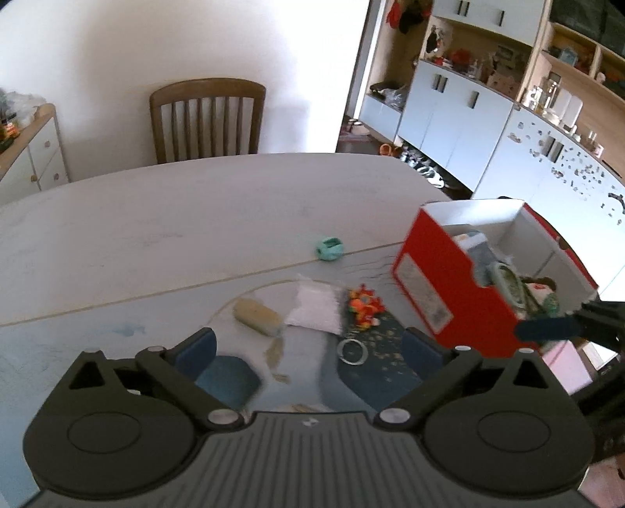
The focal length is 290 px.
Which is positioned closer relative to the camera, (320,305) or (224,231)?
(320,305)

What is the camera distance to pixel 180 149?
1.057 metres

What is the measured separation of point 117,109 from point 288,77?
0.712 meters

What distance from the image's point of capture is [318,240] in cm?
40.3

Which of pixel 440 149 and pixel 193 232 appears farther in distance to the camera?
pixel 440 149

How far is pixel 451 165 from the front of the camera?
6.843ft

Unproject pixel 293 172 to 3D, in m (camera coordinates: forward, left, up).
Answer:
(0.521, 0.029, 0.161)

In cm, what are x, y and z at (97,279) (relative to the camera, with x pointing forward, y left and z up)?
(29.1, 26.0, -2.2)

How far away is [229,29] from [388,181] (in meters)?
0.873

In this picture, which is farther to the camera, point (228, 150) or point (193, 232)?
point (228, 150)

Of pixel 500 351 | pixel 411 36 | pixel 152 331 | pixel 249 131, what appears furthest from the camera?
pixel 411 36

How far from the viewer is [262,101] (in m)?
1.011

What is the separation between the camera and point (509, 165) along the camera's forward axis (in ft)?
5.261

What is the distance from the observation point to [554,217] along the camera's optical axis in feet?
4.561

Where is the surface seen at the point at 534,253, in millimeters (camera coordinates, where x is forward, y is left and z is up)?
(401, -393, 12)

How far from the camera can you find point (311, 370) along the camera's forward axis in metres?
0.270

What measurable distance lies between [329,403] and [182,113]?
1.130 metres

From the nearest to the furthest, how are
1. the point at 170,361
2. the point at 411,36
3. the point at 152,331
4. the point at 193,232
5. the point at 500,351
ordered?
the point at 170,361 < the point at 500,351 < the point at 152,331 < the point at 193,232 < the point at 411,36

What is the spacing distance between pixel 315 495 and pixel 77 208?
523 mm

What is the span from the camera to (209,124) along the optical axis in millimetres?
1044

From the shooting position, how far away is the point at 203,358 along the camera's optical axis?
12.0 cm

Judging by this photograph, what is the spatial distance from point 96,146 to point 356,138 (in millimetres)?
2388

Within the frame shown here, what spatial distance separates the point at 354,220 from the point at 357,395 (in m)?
0.272
